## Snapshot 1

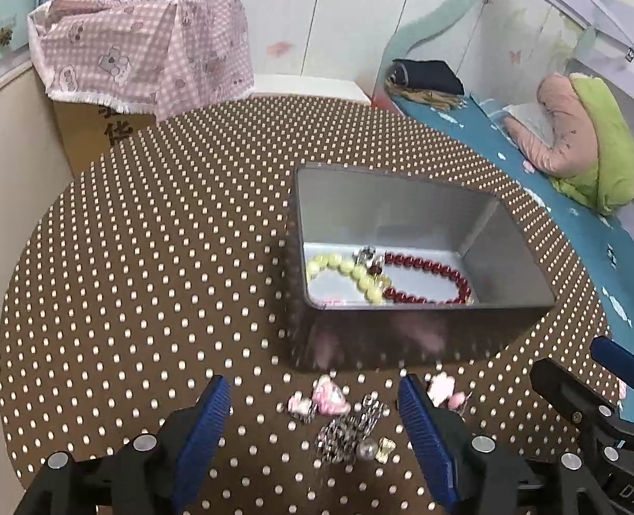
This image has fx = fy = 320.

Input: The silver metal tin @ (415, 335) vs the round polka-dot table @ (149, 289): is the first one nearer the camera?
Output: Yes
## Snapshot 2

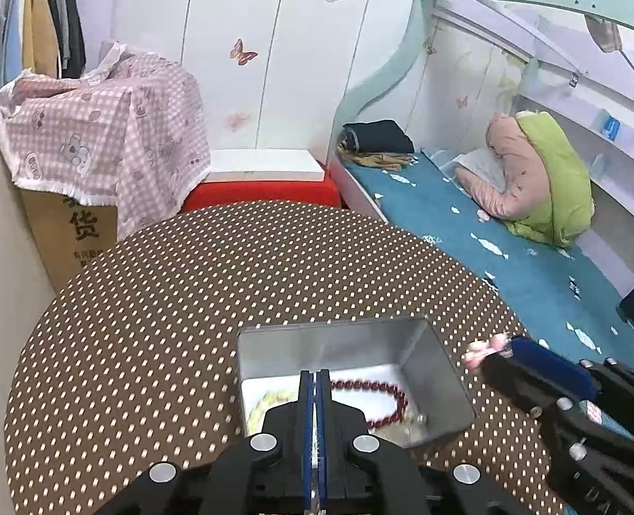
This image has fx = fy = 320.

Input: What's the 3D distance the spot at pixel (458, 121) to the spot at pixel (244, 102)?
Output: Roughly 47.9 inches
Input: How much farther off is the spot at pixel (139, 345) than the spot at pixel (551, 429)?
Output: Roughly 6.3 inches
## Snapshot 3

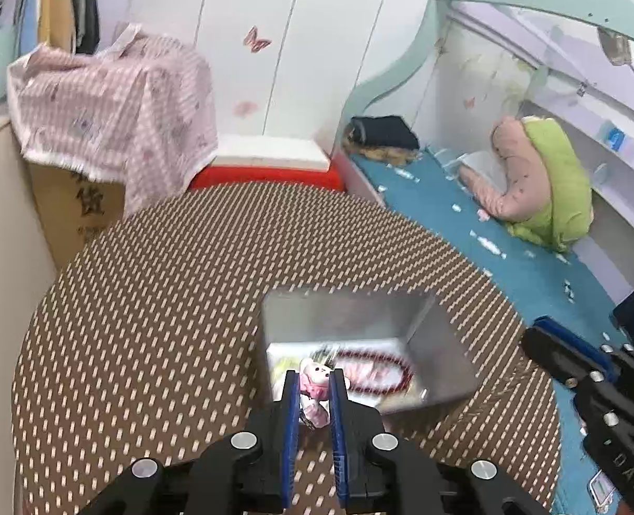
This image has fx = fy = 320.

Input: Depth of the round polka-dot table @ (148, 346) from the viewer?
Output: Roughly 9.3 inches
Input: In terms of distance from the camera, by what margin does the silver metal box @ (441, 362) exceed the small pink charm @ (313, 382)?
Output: Roughly 4.4 inches
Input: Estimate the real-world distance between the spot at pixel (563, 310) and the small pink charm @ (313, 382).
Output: Roughly 48.7 inches
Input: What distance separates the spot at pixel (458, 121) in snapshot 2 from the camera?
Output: Roughly 66.5 inches
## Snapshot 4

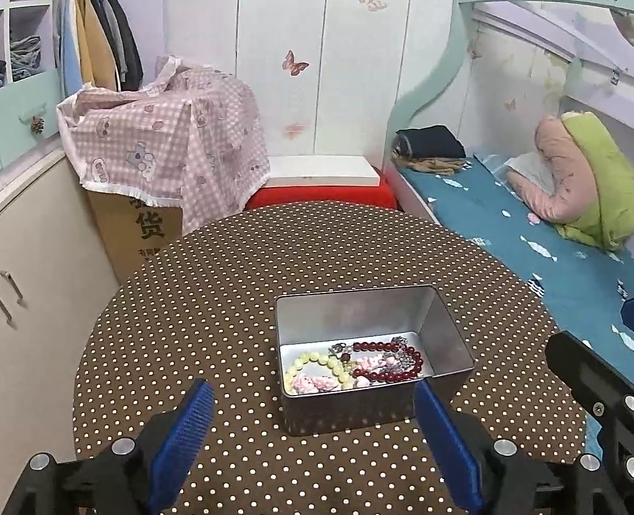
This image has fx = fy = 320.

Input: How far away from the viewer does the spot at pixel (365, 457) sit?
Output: Roughly 8.5 inches
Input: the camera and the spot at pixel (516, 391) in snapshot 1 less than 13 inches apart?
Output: Yes
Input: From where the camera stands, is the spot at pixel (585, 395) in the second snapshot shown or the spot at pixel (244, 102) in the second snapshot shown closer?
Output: The spot at pixel (585, 395) in the second snapshot shown
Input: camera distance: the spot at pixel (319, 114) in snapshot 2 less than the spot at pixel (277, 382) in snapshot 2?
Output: No
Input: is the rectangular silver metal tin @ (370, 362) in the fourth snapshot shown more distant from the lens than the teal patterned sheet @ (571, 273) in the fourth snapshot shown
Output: No
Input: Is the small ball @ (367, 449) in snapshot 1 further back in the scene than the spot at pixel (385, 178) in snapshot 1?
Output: No
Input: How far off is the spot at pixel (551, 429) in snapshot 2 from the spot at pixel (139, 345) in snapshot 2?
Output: Roughly 11.8 inches
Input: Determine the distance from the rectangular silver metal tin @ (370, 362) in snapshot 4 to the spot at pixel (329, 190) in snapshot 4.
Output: Roughly 47.9 inches
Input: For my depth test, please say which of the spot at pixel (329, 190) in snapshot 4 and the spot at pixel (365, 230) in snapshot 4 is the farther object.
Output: The spot at pixel (329, 190) in snapshot 4
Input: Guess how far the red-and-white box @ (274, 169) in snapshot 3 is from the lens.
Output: Roughly 53.5 inches
